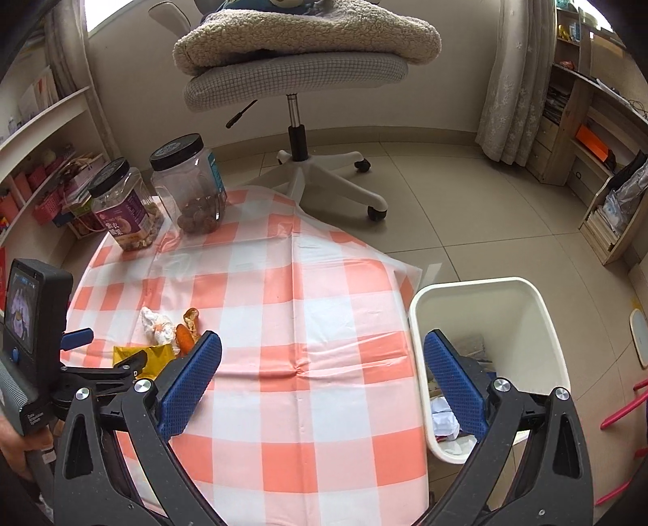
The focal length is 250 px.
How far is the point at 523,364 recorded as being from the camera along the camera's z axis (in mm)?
287

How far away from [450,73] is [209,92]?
1213mm

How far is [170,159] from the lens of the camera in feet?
0.96

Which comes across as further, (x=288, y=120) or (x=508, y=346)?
(x=288, y=120)

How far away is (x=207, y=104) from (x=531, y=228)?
1.12 meters

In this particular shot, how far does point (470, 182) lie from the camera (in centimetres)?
92.4

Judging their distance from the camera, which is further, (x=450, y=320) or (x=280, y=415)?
(x=450, y=320)

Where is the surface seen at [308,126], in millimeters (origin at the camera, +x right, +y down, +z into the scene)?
(-79, -691, 1113)

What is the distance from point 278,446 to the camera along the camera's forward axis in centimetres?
19.9

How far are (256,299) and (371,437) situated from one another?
8.51 inches

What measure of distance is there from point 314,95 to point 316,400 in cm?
120.8

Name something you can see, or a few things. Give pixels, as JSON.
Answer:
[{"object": "bin", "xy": [543, 320]}]

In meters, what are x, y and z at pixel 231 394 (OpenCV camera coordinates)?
(-0.103, 0.144, 0.236)

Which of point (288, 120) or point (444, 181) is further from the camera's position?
point (288, 120)

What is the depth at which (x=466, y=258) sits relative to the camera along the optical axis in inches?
26.29

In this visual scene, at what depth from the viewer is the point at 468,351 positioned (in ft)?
1.28

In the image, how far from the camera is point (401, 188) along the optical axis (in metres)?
0.90

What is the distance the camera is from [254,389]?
0.786ft
